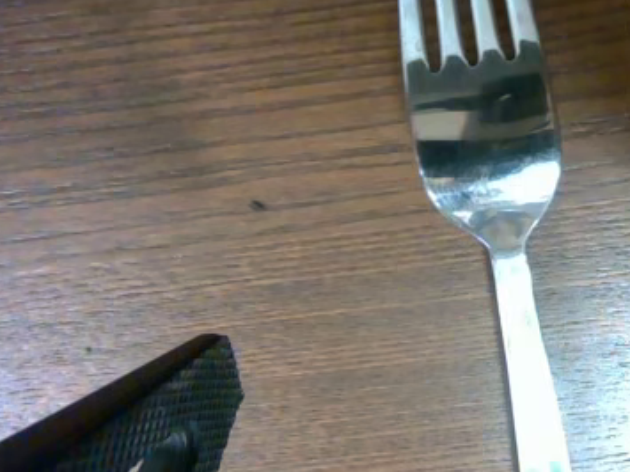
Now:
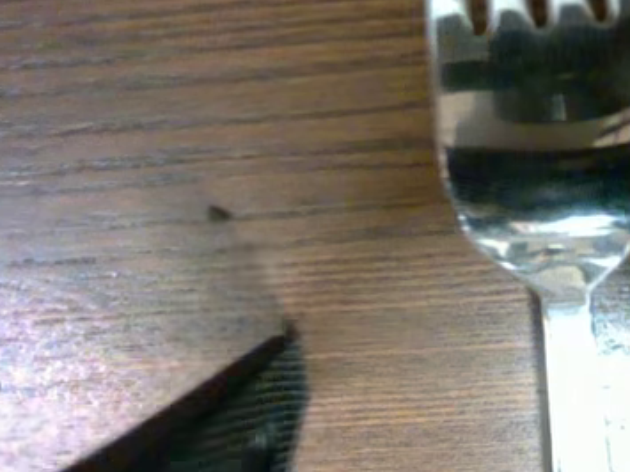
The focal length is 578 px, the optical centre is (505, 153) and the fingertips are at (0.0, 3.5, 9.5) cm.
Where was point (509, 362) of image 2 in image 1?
[473, 309]
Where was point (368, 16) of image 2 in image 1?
[363, 63]
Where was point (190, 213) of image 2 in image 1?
[238, 207]
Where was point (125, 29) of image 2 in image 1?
[196, 78]
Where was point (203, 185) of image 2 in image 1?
[247, 185]
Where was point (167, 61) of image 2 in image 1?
[225, 98]
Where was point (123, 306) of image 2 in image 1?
[186, 280]
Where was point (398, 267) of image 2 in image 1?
[389, 239]
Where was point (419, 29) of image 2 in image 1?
[397, 70]
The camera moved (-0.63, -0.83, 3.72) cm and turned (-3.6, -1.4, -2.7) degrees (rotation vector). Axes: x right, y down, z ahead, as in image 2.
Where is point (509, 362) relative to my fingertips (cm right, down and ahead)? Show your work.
Same point in image 1: (473, 309)
Lens distortion: small
Without the rotation = (473, 309) rotated by (3.6, 1.4, 2.7) degrees = (481, 269)
Disparity in y = 269 − 362 = -93 px
Pixels from centre = 269 − 153 = 116 px
Depth = (focal length × move down − pixels from centre × move ahead) / disparity = (578 × (-0.83) − 116 × 3.72) / (-93) = (-479.74 − 431.52) / (-93) = -911.26 / (-93) = 9.8 cm
Right of the camera = (x − centre x) × depth / focal length = (509 − 505) × 9.8 / 578 = 0.1 cm
Down from the camera = (y − centre y) × depth / focal length = (362 − 153) × 9.8 / 578 = 3.5 cm
From the fingertips = (right, down, depth) − fingertips = (0.1, 3.5, 9.8) − (0.0, 3.5, 9.5) = (0.1, 0.0, 0.3) cm
Between the fingers? yes
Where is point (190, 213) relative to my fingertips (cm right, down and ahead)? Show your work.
Same point in image 1: (238, 207)
Lens distortion: small
Without the rotation = (238, 207) rotated by (3.6, 1.4, 2.7) degrees = (254, 158)
Disparity in x = 254 − 190 = 64 px
Pixels from centre = 254 − 505 = -251 px
Depth = (focal length × move right − pixels from centre × move ahead) / disparity = (578 × (-0.63) − (-251) × 3.72) / 64 = (-364.14 − (-933.72)) / 64 = 569.58 / 64 = 8.9 cm
Right of the camera = (x − centre x) × depth / focal length = (190 − 505) × 8.9 / 578 = -4.9 cm
Down from the camera = (y − centre y) × depth / focal length = (213 − 153) × 8.9 / 578 = 0.9 cm
From the fingertips = (right, down, depth) − fingertips = (-4.9, 0.9, 8.9) − (0.0, 3.5, 9.5) = (-4.9, -2.6, -0.6) cm
Between the fingers? no
